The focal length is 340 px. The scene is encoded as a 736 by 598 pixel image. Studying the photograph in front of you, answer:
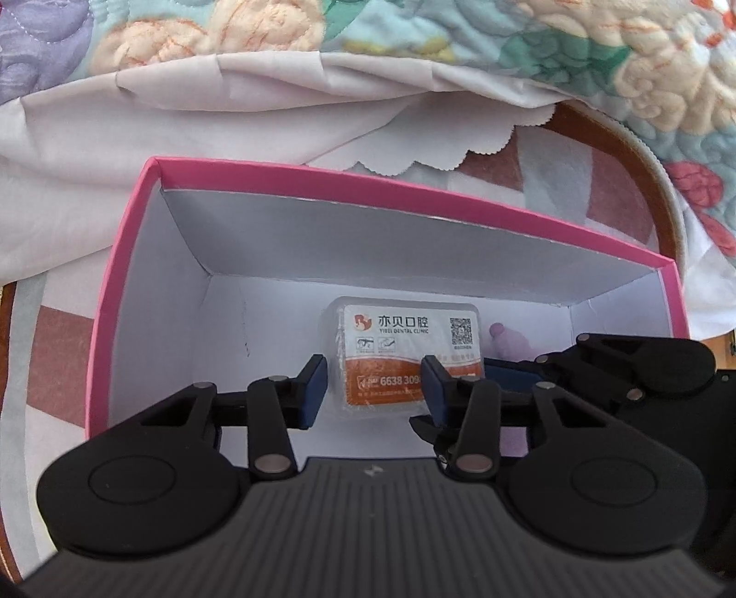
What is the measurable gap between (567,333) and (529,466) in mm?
228

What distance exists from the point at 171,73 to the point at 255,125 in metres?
0.058

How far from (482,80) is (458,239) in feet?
0.270

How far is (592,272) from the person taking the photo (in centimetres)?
17.7

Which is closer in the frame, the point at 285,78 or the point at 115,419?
the point at 115,419

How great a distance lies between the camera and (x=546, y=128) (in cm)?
19.9

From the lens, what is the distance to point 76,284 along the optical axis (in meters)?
0.159

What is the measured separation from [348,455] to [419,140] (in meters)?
0.197

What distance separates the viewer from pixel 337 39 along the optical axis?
0.403 ft

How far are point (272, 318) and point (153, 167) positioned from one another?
116 millimetres

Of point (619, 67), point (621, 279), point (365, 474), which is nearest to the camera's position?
point (365, 474)

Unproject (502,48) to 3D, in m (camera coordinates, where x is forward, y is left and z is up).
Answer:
(0.119, -0.058, 0.105)

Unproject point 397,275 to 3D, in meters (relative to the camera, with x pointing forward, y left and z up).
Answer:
(0.190, -0.014, 0.005)

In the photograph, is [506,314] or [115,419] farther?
[506,314]

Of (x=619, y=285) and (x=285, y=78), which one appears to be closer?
(x=285, y=78)

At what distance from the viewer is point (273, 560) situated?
0.037m

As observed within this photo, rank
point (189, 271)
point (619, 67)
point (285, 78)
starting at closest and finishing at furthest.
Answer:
point (619, 67)
point (285, 78)
point (189, 271)

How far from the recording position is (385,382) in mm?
154

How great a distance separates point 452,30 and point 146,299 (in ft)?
0.541

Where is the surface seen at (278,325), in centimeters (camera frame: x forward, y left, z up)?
(19.1, 5.3, -2.3)

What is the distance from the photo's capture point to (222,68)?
4.74 inches

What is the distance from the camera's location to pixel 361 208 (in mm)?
123

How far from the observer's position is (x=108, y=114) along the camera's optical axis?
11.2cm
